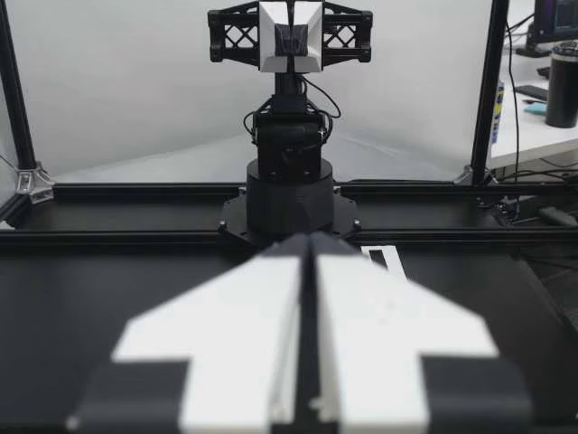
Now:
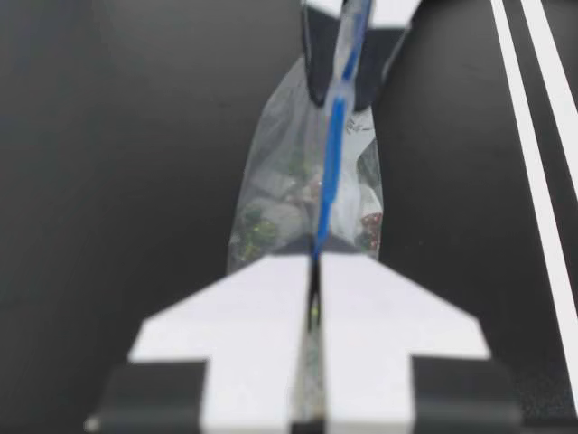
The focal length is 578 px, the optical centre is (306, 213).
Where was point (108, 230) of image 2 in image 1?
out of view
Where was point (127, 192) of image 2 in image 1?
out of view
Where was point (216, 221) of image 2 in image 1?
out of view
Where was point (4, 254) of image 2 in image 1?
out of view
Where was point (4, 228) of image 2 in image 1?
out of view
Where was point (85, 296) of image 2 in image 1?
out of view
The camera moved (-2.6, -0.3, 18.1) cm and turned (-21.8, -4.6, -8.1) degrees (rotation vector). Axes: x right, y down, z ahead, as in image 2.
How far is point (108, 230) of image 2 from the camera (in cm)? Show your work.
Same point in image 1: out of view, so can't triangulate
Depth by eye ≈ 31.3 cm
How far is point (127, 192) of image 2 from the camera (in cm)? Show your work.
Same point in image 1: out of view, so can't triangulate
Depth by eye ≈ 33.2 cm
